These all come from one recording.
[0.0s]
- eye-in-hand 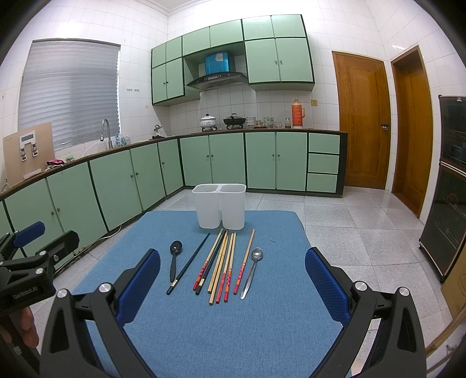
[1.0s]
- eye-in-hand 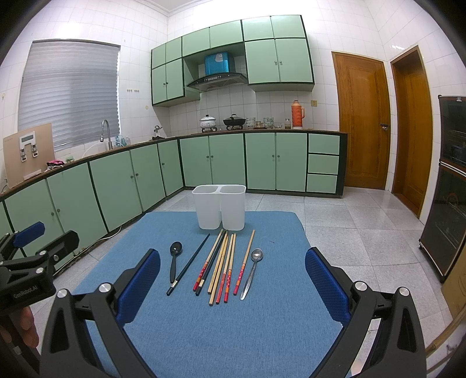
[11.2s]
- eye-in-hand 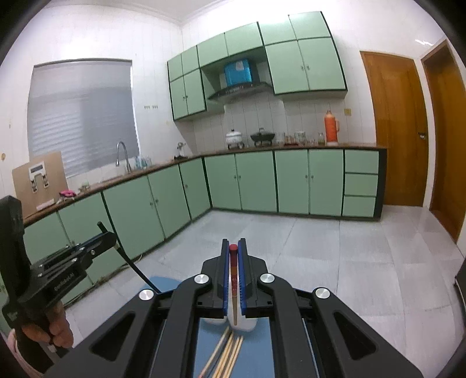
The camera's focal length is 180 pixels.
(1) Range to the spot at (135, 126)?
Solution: It's roughly 73.6 inches from the lens.
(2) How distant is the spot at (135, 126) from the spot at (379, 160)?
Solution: About 107.1 inches, straight-line.
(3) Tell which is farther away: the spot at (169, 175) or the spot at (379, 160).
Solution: The spot at (169, 175) is the farther one.
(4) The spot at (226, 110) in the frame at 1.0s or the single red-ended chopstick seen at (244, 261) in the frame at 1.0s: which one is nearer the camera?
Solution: Pretty sure it's the single red-ended chopstick seen at (244, 261) in the frame at 1.0s.
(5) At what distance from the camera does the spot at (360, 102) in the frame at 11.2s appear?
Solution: Roughly 59.3 inches.
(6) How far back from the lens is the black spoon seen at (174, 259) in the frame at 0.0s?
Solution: I'd estimate 15.6 inches.
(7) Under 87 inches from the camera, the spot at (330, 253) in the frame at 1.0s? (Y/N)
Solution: Y.
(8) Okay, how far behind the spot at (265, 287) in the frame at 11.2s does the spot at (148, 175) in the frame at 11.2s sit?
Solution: The spot at (148, 175) in the frame at 11.2s is farther by 58.1 inches.
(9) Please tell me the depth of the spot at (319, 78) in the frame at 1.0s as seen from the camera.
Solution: Maybe 72.0 inches.
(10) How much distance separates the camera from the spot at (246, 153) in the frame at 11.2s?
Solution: It's about 75.9 inches away.
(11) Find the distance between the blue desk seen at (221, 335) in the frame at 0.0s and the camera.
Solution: 8.7 inches, roughly.
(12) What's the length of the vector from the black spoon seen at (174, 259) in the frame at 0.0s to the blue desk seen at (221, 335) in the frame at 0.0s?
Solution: My estimate is 8.8 inches.
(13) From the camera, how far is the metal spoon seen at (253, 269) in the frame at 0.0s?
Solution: Estimated at 14.1 inches.
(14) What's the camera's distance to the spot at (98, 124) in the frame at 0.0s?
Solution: It's about 60.0 inches away.
